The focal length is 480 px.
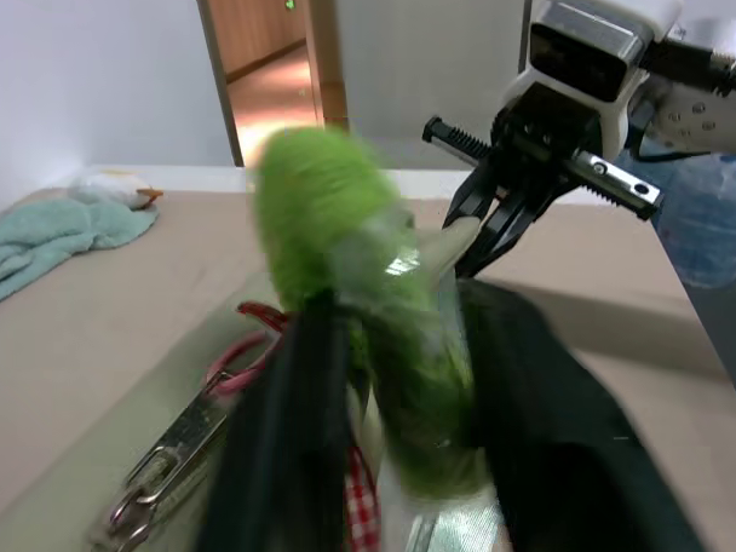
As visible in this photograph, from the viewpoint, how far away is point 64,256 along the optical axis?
0.49 metres

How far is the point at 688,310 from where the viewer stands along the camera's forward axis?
0.37 metres

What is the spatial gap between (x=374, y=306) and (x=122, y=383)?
0.32 meters

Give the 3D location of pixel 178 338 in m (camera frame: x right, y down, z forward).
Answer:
(-0.150, 0.049, 0.374)

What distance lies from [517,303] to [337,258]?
3.1 cm

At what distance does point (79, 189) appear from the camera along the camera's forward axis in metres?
0.54

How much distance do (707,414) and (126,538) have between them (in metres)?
0.34

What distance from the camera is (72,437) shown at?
298mm

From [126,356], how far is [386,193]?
13.38 inches

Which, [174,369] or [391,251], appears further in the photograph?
[174,369]

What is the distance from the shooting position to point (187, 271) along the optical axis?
18.13 inches

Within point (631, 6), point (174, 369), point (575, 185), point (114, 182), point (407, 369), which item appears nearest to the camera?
point (407, 369)

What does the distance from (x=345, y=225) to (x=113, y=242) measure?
50.4 cm

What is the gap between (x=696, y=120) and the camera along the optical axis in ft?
0.85

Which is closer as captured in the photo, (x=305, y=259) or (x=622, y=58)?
(x=305, y=259)

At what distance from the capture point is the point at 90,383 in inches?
13.32

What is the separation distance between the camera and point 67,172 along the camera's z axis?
2.400 feet

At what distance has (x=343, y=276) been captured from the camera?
0.08 meters

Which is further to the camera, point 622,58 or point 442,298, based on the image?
point 622,58

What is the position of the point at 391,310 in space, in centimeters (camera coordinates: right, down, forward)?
(0.4, 0.6, 7.8)

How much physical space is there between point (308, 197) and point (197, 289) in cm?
37.5

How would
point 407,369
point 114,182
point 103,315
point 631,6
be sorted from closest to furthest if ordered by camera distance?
1. point 407,369
2. point 631,6
3. point 103,315
4. point 114,182

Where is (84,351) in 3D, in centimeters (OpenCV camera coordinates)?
(-22.4, 6.0, 36.9)
